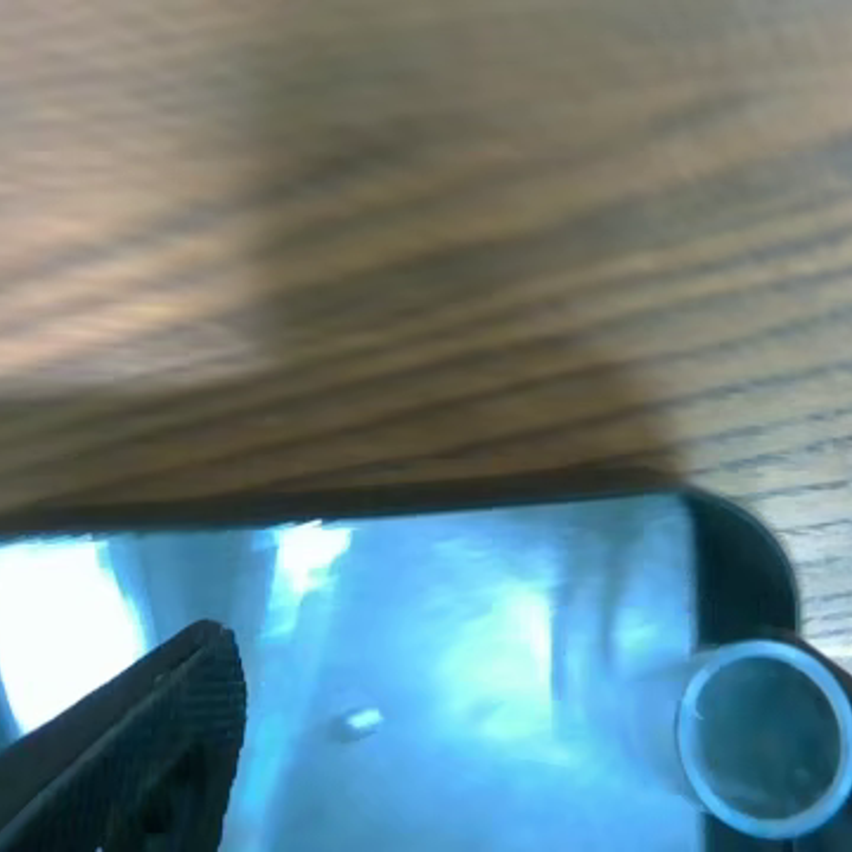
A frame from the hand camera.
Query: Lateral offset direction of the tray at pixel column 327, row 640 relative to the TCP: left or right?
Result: Left for the tray at pixel column 327, row 640.
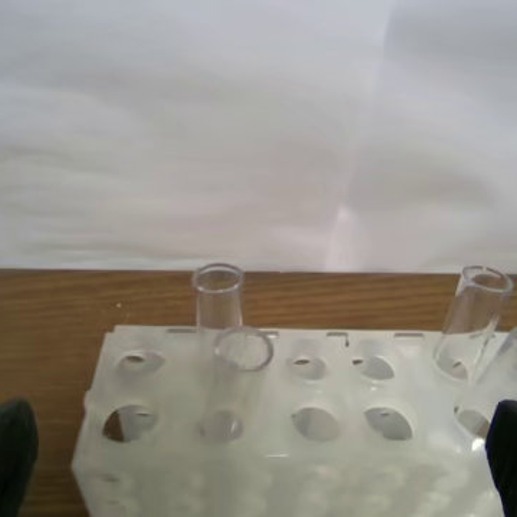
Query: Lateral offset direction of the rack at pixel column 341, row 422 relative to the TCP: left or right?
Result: Right for the rack at pixel column 341, row 422.
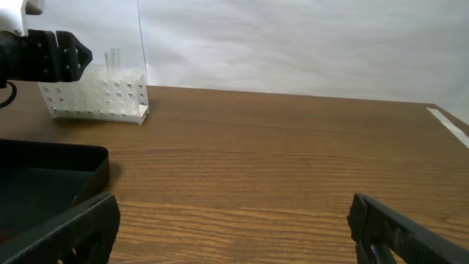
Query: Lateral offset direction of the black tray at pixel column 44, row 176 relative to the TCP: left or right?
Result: Left for the black tray at pixel column 44, row 176.
